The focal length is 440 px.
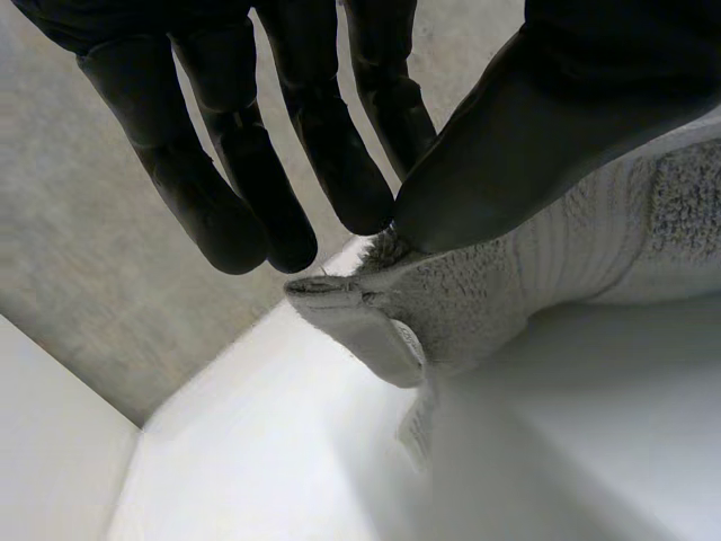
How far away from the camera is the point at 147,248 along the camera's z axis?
60.5cm

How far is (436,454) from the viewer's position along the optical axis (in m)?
0.244

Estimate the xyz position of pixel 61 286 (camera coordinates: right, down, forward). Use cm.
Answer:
(-39.9, 1.7, 58.3)

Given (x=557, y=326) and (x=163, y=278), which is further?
(x=163, y=278)

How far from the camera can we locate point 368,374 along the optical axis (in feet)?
1.148

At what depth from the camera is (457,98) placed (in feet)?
2.289

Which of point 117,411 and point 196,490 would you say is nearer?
point 196,490

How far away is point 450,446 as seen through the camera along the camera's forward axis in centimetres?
24.2

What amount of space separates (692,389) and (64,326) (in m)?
0.678

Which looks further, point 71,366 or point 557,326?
point 71,366

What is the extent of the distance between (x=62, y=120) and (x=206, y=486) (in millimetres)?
477

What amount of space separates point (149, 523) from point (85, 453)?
0.536ft

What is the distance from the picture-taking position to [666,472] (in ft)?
0.548

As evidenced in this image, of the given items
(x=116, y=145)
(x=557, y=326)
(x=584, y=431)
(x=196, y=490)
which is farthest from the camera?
(x=116, y=145)

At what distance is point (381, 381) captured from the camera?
0.332 metres

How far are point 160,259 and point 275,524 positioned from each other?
43.7 centimetres

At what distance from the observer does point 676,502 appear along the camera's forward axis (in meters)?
0.159

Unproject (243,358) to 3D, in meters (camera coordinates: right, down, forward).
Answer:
(-0.153, 0.110, 0.573)

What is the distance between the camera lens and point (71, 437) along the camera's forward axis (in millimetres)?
498

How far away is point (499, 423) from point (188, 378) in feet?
1.768

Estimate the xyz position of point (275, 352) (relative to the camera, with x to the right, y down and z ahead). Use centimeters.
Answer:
(-10.2, 9.2, 52.3)

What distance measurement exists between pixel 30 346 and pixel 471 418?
578 mm

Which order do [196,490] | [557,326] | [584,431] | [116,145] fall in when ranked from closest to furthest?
[584,431]
[557,326]
[196,490]
[116,145]
